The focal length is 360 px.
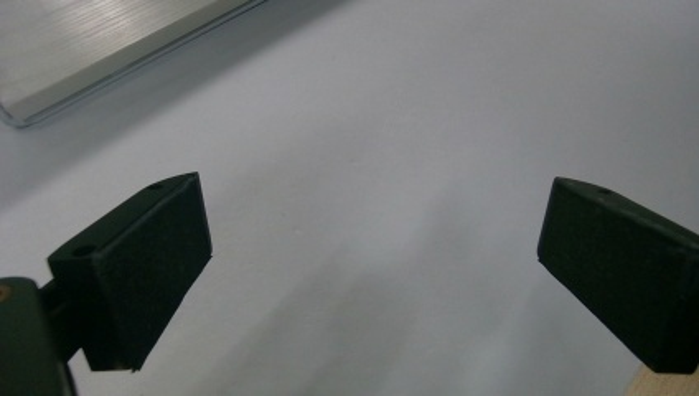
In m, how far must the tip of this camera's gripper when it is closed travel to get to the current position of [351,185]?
0.051

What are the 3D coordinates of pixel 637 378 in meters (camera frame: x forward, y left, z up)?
(0.121, -0.098, -0.061)

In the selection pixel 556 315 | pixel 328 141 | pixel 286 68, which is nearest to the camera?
pixel 556 315

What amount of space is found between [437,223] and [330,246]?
4.6 cm

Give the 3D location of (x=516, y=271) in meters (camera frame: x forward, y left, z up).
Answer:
(0.139, -0.065, -0.028)

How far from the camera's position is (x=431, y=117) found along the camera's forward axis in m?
0.182

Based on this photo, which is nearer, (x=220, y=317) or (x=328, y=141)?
(x=220, y=317)

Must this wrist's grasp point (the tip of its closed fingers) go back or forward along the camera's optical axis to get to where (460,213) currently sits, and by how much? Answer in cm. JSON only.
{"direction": "forward", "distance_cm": 4.1}

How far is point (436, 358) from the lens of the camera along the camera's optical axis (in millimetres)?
123

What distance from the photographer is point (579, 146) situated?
0.171 m

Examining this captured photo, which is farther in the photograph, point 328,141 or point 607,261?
point 328,141

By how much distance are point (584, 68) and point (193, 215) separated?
218mm

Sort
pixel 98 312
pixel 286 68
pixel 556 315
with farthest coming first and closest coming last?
1. pixel 286 68
2. pixel 556 315
3. pixel 98 312

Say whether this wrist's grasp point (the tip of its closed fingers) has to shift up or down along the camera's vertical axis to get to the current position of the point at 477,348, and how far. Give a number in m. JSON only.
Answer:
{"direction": "down", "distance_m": 0.051}

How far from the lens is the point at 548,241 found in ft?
0.305

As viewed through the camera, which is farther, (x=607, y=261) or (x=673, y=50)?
(x=673, y=50)

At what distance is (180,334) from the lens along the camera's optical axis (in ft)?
0.425

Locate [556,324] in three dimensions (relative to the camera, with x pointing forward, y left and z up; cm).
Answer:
(12.8, -7.5, -4.5)

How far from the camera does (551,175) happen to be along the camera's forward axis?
6.39 inches

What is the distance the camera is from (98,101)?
19.4 cm

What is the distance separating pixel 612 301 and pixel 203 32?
9.42 inches

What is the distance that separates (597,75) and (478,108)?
75 millimetres

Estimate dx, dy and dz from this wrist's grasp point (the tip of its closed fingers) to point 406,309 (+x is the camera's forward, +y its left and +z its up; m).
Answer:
(0.021, -0.011, -0.039)

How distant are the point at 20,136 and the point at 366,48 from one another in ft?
0.625

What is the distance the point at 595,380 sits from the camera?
0.119 meters

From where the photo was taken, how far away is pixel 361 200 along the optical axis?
157 millimetres

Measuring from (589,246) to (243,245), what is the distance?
119mm
